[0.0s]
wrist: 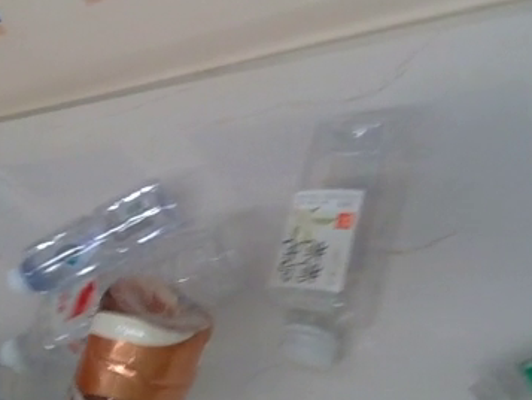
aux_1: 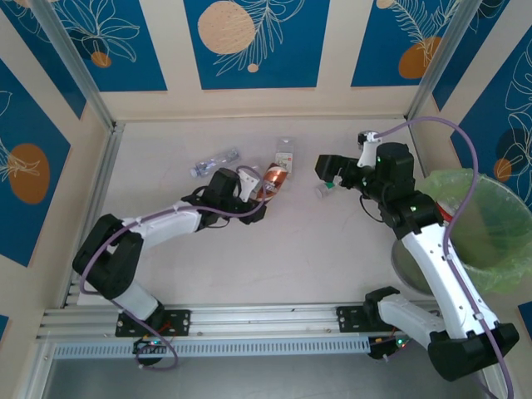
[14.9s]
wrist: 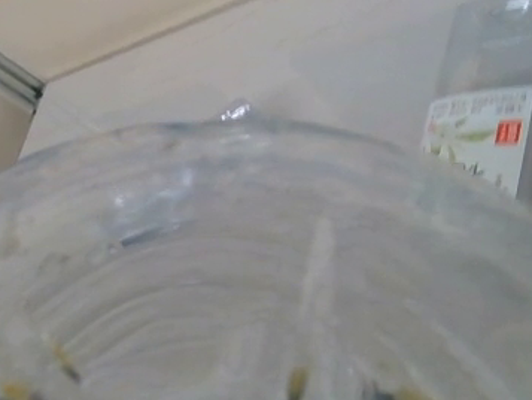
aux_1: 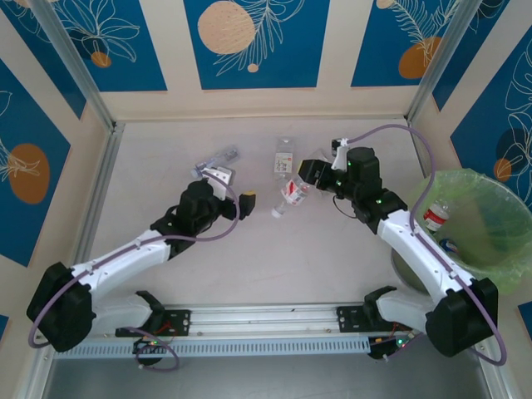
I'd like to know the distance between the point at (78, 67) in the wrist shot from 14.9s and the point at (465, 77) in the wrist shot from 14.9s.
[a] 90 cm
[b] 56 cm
[b] 56 cm

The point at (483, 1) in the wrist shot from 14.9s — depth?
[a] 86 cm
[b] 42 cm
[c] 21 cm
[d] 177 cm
[b] 42 cm

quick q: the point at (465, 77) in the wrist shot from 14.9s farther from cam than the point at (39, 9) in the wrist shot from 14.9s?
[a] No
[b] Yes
[a] No

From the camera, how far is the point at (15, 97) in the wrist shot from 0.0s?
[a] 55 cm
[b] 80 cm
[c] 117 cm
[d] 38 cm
[b] 80 cm

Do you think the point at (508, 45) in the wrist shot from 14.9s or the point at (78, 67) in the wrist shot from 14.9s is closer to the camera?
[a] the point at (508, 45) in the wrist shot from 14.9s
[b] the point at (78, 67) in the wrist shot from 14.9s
[a] the point at (508, 45) in the wrist shot from 14.9s

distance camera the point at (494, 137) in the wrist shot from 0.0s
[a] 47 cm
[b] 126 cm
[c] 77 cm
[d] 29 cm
[a] 47 cm

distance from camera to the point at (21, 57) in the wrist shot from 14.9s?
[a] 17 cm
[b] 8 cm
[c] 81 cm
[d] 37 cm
[c] 81 cm

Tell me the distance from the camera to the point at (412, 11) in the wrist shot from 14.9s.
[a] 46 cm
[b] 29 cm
[a] 46 cm

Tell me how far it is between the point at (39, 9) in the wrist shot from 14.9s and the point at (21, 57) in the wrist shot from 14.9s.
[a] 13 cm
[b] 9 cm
[a] 13 cm

